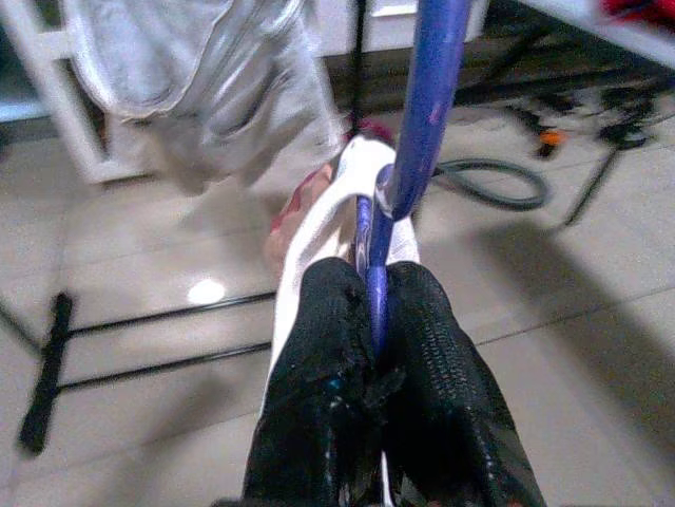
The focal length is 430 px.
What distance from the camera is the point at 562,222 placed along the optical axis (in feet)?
3.744

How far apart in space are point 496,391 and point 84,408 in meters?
0.950

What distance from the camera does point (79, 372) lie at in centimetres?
86.3

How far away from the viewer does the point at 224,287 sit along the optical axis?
3.234ft

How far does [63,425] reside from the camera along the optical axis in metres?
0.801

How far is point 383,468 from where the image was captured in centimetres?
6.5

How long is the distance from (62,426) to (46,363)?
140 mm

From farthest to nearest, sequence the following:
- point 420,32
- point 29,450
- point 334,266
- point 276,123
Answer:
point 29,450 > point 276,123 > point 334,266 > point 420,32

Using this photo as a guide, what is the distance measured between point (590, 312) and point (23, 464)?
1167 millimetres

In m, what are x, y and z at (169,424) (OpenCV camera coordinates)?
(-0.310, 0.326, 0.800)

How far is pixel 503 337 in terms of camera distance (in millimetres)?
915

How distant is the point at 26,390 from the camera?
0.843m

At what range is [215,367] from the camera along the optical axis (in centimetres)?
86.2

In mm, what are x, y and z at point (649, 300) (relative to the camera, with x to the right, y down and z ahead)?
(721, 115, 967)

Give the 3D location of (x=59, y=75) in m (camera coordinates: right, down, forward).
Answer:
(-0.679, -0.432, 1.053)

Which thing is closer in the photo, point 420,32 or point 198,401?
point 420,32

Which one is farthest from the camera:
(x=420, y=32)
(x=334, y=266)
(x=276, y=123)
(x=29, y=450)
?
(x=29, y=450)

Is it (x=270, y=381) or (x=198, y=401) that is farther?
(x=198, y=401)

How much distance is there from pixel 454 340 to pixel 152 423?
0.875 metres

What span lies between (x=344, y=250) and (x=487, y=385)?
6.8 centimetres

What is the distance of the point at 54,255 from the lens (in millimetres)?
1060

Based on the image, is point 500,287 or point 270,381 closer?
point 270,381

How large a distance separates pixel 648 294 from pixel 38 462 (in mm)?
1303
